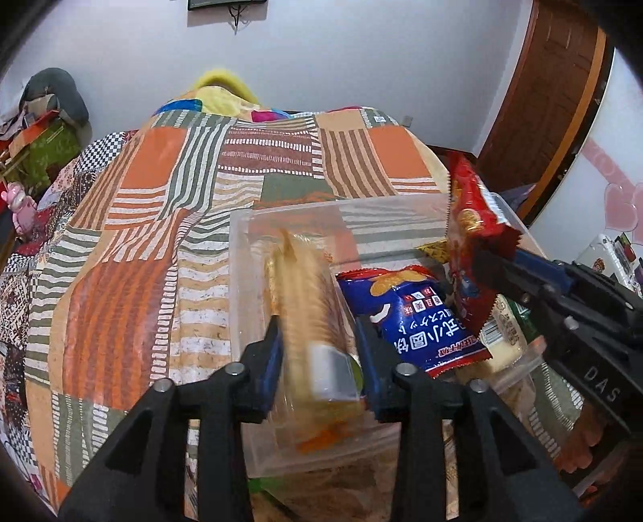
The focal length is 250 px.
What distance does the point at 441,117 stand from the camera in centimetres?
150.0

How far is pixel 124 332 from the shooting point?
0.571 ft

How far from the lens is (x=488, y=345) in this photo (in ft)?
0.454

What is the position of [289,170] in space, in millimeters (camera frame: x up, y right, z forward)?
(161, -59, 423)

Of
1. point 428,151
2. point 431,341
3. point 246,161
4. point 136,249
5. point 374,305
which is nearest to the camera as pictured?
point 431,341

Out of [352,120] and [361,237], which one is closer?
[361,237]

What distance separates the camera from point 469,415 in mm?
51

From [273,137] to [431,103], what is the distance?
5.125 feet

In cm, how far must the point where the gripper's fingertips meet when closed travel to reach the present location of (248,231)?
7.7

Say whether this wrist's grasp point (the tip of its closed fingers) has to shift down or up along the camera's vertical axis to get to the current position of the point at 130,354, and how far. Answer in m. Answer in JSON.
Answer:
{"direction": "down", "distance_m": 0.053}

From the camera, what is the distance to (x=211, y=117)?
48.9 cm

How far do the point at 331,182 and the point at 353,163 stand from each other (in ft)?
0.273

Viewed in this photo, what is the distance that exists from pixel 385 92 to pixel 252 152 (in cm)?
135.1

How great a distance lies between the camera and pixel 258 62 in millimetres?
973

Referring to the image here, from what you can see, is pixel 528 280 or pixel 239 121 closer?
pixel 528 280

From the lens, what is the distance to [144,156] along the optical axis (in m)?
0.384

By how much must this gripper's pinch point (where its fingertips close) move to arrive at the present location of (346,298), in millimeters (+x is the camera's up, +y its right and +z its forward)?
(6, 18, 46)

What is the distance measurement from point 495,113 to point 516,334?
7.280ft

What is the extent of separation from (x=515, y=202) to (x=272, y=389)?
68.13 inches

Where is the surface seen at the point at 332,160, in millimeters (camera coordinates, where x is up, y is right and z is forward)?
(199, 21, 465)

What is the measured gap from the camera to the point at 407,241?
0.245 metres

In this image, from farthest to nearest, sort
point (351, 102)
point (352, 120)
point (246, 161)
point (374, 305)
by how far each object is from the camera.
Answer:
1. point (351, 102)
2. point (352, 120)
3. point (246, 161)
4. point (374, 305)

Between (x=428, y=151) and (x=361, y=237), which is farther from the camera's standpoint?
(x=428, y=151)

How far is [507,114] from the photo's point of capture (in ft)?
4.239

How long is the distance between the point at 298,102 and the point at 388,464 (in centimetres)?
155.9

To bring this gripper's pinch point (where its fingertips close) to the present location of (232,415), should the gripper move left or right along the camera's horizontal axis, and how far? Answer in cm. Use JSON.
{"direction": "left", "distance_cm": 2.5}

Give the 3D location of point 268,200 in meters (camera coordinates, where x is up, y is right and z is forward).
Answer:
(0.087, -0.078, 0.351)
